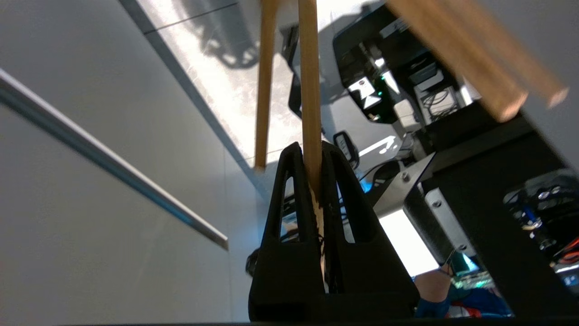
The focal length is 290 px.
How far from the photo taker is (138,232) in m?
0.434

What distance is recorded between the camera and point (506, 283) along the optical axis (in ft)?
0.763

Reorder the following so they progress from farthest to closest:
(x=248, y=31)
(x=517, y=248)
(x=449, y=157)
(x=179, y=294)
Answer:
(x=248, y=31) > (x=179, y=294) > (x=449, y=157) > (x=517, y=248)

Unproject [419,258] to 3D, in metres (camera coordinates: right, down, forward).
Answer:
(0.181, 0.126, 0.402)

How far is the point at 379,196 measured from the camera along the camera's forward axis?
38.7cm

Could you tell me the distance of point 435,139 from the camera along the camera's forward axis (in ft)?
1.356

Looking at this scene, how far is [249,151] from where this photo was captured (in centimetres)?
118.8

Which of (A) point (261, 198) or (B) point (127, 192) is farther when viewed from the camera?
(A) point (261, 198)

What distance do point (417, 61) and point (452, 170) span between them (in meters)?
0.397

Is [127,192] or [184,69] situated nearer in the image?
[127,192]

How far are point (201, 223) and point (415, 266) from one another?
45.0cm

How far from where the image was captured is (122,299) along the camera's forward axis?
1.191 feet

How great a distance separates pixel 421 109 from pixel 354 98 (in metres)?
0.151

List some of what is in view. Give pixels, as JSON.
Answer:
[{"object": "chopsticks", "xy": [310, 90]}]

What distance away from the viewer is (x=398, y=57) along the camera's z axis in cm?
63.5

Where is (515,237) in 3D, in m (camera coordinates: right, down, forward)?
(0.198, 0.061, 0.252)

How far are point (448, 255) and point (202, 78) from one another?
768 mm

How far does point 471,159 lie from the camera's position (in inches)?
13.22
